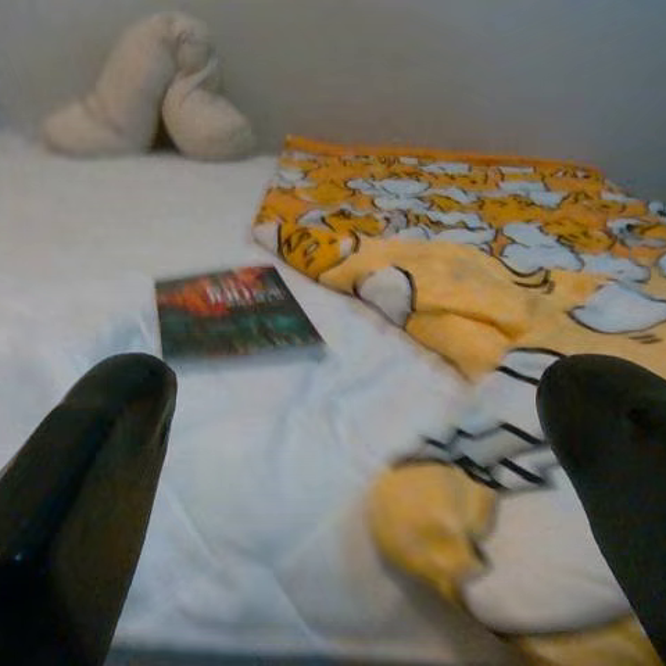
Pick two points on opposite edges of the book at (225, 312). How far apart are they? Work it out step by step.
Physical size ≈ 13.9 cm
Opposite edges: (158, 318), (300, 307)
Size in the image = √((300 − 158)² + (318 − 307)²) = 142 px
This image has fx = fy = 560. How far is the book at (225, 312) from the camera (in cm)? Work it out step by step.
Distance from the camera = focal length × physical size ÷ size in the image = 560 × 13.9 ÷ 142 = 54.8 cm
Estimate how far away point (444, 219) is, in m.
0.894
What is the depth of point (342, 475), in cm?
37.4
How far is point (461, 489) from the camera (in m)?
0.333
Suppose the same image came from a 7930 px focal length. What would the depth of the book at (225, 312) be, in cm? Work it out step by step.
Distance from the camera = focal length × physical size ÷ size in the image = 7930 × 13.9 ÷ 142 = 776.2 cm
